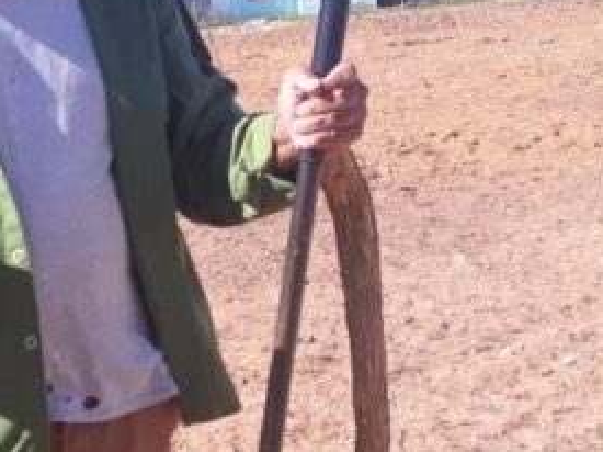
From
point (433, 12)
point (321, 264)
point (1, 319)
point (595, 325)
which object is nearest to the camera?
point (1, 319)

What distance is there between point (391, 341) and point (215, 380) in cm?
424

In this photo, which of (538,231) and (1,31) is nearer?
(1,31)

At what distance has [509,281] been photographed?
725 centimetres

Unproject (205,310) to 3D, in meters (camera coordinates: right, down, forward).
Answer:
(-0.16, 0.14, 2.16)

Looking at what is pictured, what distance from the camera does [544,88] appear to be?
14587mm

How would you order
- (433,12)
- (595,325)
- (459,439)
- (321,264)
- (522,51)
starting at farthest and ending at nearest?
(433,12) → (522,51) → (321,264) → (595,325) → (459,439)

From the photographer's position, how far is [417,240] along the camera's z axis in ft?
27.9

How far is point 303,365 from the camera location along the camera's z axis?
6.05 meters

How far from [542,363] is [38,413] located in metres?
4.14

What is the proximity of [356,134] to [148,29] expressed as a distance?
1.31ft

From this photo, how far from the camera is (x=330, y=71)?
1912 mm

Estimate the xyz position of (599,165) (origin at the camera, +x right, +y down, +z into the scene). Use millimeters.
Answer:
(2239, -455, 10387)

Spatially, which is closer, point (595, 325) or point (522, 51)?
point (595, 325)

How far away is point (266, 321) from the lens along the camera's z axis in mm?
6913

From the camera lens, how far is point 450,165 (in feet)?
36.1

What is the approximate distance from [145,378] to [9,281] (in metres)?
0.29

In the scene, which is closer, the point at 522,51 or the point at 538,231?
the point at 538,231

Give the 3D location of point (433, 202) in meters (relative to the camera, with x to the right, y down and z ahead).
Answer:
(0.93, -0.16, 9.72)

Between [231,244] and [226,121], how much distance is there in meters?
6.73

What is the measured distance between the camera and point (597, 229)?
8253 millimetres

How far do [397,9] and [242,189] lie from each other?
31.0 m

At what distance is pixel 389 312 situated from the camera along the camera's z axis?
6.84m
